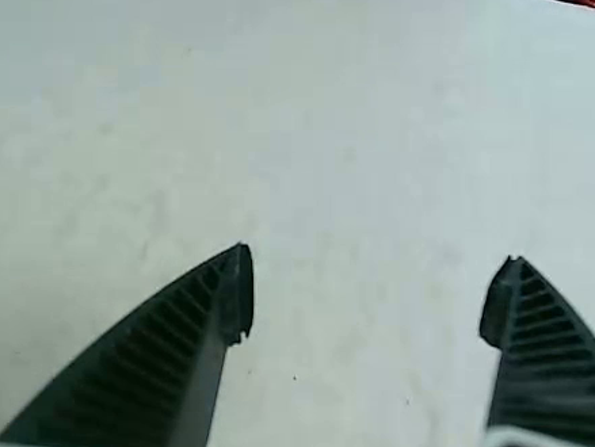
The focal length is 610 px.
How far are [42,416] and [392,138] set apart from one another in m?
0.281

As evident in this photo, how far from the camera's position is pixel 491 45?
0.423 metres

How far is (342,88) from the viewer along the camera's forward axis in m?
0.366

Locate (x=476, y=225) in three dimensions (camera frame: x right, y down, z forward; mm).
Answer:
(91, 1, 310)

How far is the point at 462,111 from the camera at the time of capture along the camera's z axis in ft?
1.213

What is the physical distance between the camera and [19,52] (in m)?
0.342

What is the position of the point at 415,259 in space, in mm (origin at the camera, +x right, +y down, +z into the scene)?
(56, 17, 289)

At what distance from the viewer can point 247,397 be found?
23.3cm

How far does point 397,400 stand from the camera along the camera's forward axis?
9.39 inches

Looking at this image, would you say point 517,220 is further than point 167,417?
Yes

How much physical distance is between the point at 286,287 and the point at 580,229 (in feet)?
0.530

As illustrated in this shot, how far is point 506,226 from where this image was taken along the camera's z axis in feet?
1.024

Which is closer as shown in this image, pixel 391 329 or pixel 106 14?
pixel 391 329

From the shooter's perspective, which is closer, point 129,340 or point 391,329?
point 129,340

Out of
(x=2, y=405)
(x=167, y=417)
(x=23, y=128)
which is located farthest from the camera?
(x=23, y=128)

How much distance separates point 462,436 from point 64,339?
15.4 cm

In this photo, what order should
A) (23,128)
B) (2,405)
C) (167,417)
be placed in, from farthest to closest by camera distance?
1. (23,128)
2. (2,405)
3. (167,417)

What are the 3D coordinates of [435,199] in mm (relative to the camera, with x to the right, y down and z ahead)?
(72, -12, 317)

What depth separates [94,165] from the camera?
294mm

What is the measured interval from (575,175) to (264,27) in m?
0.213

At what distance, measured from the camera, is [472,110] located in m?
0.372

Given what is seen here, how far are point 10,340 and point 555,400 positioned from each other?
0.201 metres

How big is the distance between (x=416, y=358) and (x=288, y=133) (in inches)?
5.57
